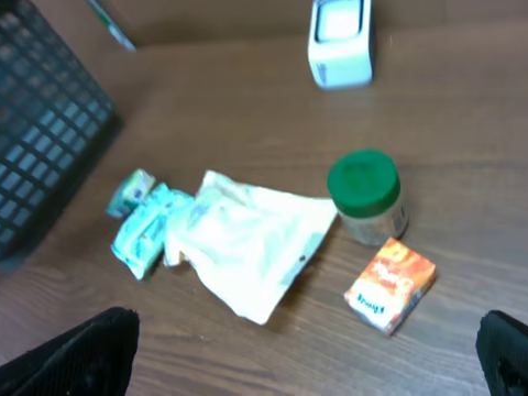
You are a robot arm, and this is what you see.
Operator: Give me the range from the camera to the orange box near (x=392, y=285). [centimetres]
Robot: Approximately 31.9 cm.
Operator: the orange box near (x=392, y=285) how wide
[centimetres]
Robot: Approximately 5.3 cm.
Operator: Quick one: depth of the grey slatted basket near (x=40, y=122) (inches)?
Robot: Approximately 21.8 in.
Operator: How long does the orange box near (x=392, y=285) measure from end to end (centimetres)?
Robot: Approximately 7.7 cm.
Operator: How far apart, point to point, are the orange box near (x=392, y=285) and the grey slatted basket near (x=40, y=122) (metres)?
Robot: Approximately 0.582 m.
